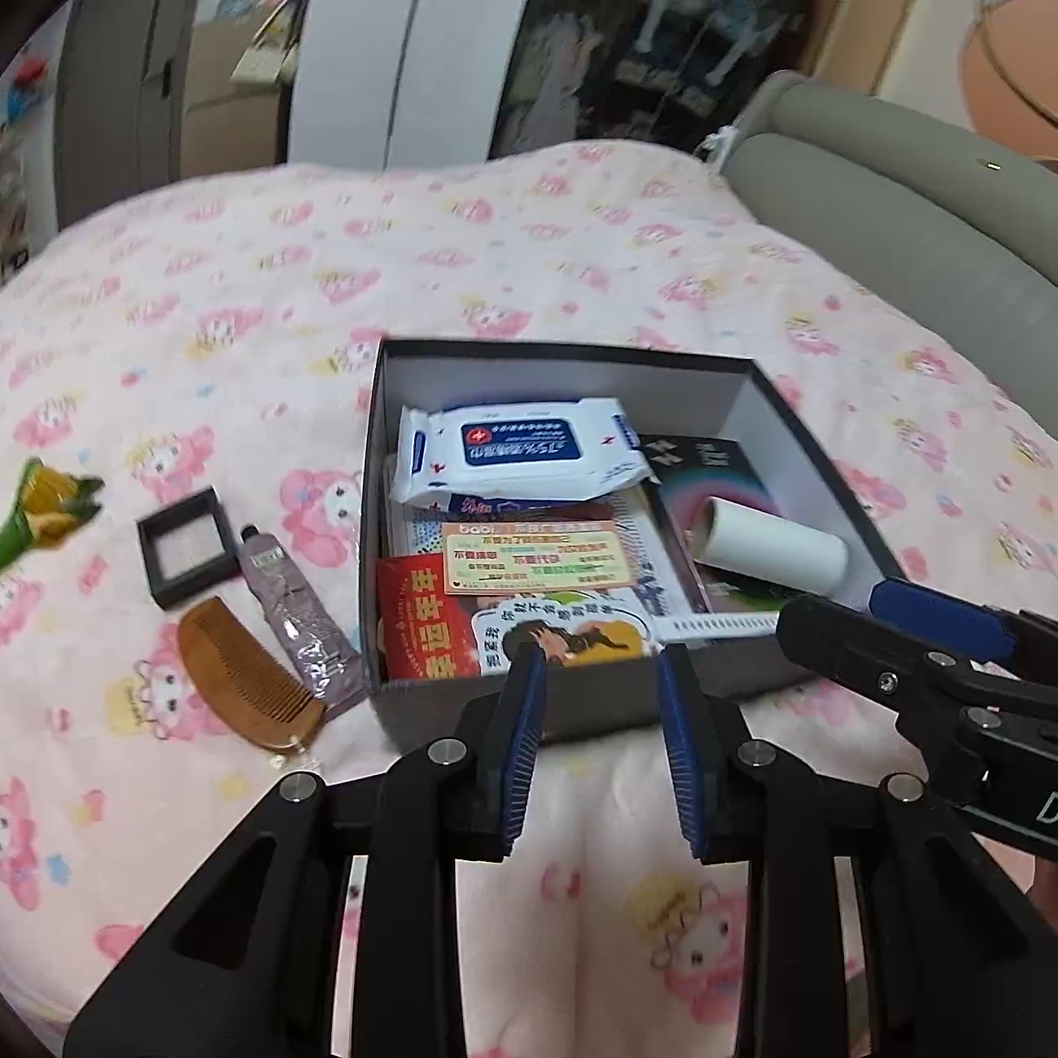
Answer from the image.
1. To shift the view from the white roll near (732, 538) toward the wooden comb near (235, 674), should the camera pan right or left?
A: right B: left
B
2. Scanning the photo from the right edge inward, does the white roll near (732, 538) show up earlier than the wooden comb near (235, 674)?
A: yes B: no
A
